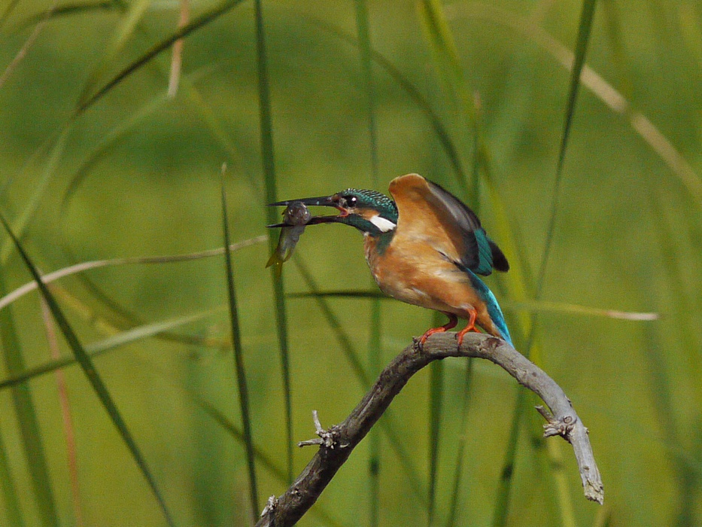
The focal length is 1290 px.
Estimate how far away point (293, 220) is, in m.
0.645
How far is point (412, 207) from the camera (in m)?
0.662
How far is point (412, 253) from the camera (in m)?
0.661
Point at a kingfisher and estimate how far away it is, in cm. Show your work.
Position in the image: (424, 251)
Opposite edges: (345, 190), (510, 339)
Apparent span = √((510 - 345)² + (339 - 190)²) = 222 px
Physical span ≈ 11.5 cm
Distance = focal length × physical span / apparent span = 1290 × 11.5 / 222 = 66.8 cm
